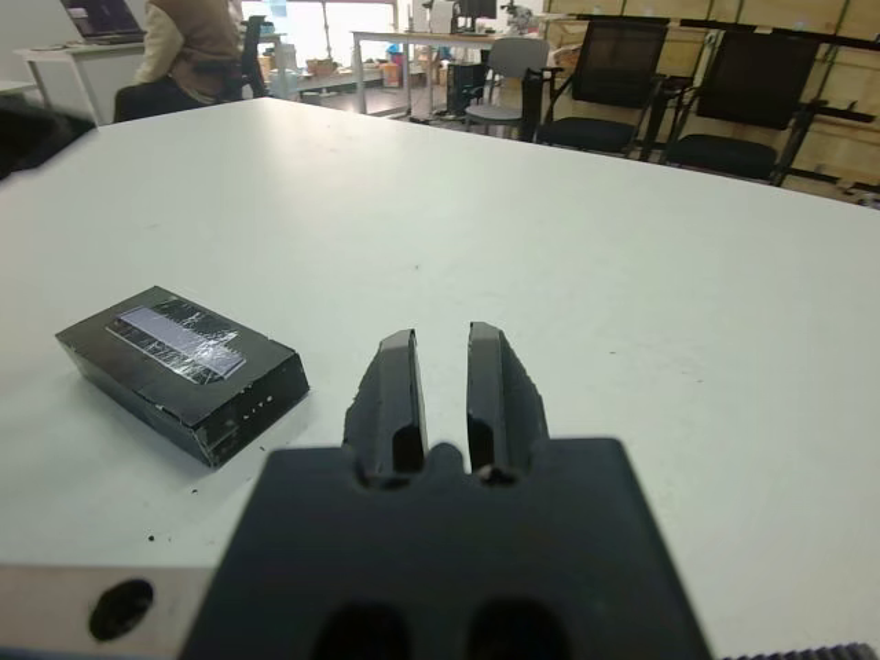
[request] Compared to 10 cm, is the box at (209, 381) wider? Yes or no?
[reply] no
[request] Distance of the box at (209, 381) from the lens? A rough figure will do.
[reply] 0.18 m
